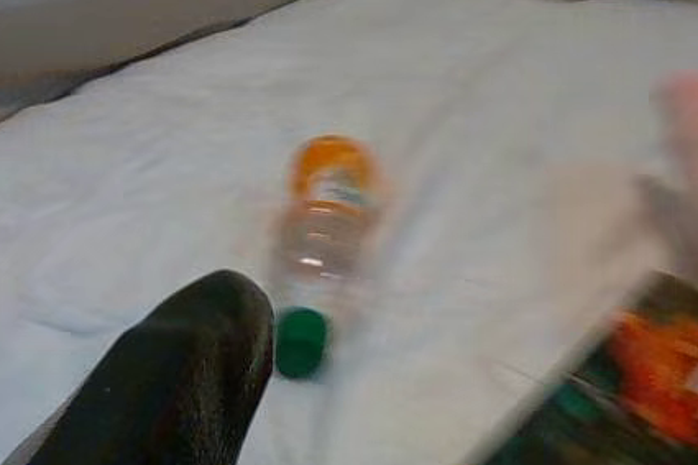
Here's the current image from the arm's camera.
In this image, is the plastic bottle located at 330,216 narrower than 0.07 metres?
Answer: yes
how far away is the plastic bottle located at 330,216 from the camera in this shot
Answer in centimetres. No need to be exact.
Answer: Roughly 39 centimetres.
